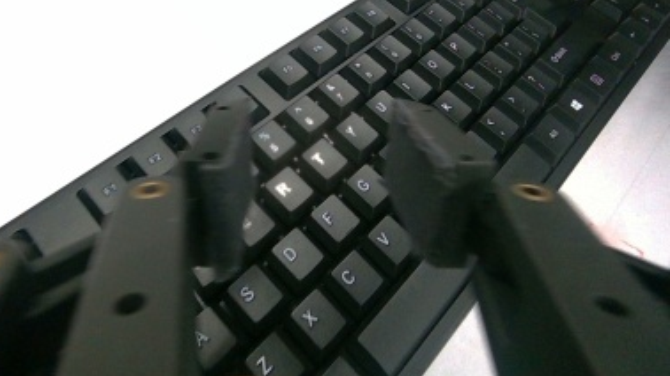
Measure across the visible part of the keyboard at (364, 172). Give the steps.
Physical size ≈ 13.0 cm
Edges: (284, 47), (459, 320)
Size in the image = sqrt((459 - 284)^2 + (320 - 47)^2) = 324 px
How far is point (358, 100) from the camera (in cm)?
16.4
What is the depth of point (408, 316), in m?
0.125
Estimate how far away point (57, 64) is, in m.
0.181
